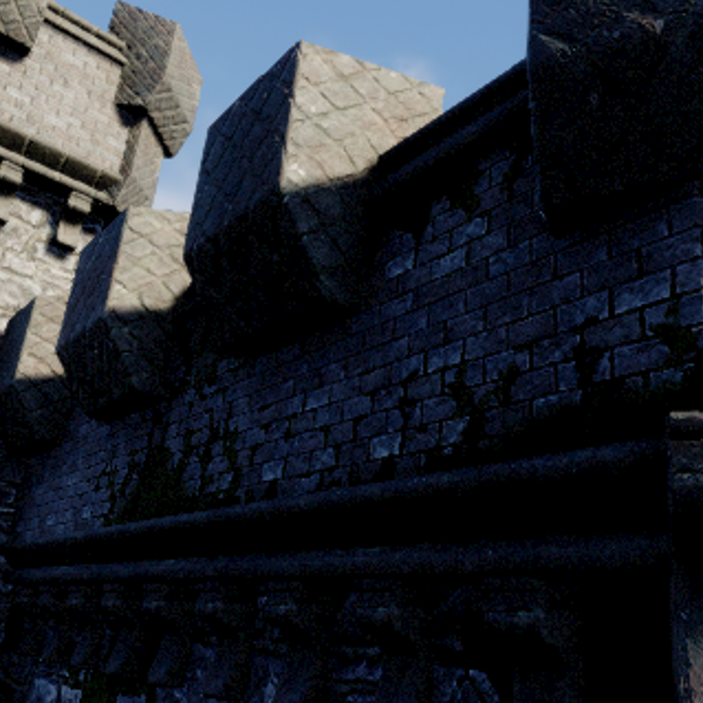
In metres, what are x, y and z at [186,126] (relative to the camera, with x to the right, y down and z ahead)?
(-2.93, -4.02, 13.27)

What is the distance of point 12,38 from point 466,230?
31.9 ft

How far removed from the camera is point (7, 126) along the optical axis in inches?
429

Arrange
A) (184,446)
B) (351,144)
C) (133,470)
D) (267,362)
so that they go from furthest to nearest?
(133,470) → (184,446) → (267,362) → (351,144)

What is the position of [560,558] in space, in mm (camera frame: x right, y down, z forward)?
(935, 923, 3016)

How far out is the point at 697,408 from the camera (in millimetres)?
2673

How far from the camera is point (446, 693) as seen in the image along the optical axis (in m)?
3.82

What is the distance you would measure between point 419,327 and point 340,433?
2.87ft

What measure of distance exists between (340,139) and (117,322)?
10.1 ft

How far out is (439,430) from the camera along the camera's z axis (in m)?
3.79

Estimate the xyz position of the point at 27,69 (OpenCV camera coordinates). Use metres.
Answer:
(-4.87, -4.24, 11.38)

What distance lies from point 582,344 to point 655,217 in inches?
25.6

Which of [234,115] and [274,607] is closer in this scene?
[274,607]

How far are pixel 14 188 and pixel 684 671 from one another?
11.2 metres

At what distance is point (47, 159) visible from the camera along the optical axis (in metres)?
11.3

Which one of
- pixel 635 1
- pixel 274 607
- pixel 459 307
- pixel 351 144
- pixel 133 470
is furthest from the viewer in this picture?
pixel 133 470

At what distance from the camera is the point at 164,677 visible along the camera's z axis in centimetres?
594

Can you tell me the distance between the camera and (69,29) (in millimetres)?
11905

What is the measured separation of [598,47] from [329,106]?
2.28 m

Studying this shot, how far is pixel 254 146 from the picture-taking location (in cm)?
511

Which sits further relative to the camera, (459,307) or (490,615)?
(459,307)

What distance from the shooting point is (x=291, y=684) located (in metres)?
4.63

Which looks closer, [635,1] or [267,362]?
[635,1]
